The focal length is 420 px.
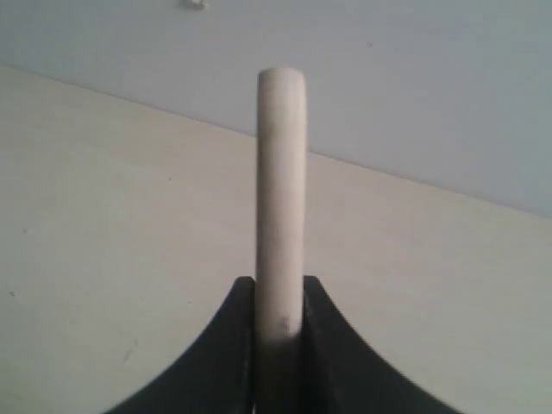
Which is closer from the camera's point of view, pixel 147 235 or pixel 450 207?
pixel 147 235

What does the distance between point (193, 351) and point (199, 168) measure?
1.071ft

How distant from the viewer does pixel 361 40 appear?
38.6cm

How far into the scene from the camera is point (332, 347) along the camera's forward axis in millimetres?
81

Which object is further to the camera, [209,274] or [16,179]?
[16,179]

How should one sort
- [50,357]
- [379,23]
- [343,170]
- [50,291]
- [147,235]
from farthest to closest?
[343,170], [379,23], [147,235], [50,291], [50,357]

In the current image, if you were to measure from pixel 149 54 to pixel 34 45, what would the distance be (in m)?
0.15

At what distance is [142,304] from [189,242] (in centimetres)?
6.2

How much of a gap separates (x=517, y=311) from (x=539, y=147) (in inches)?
6.44

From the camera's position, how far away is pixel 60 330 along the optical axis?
0.801ft

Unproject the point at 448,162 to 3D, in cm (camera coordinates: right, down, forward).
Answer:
(17.2, -2.8, 42.5)

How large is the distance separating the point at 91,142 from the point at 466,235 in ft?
1.16

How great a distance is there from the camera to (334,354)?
7.9 cm

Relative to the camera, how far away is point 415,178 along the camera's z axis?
0.45 m

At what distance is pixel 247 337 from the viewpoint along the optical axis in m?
0.09

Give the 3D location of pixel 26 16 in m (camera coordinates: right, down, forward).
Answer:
(-0.274, -0.191, 0.472)

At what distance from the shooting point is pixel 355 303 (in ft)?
0.97

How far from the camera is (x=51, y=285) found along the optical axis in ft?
0.88

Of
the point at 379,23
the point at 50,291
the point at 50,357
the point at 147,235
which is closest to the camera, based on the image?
the point at 50,357

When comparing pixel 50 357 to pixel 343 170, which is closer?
pixel 50 357

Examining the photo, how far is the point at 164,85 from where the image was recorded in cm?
46.9

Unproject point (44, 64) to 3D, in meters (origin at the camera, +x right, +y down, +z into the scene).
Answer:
(-0.268, -0.147, 0.499)

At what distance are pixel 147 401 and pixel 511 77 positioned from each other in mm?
396
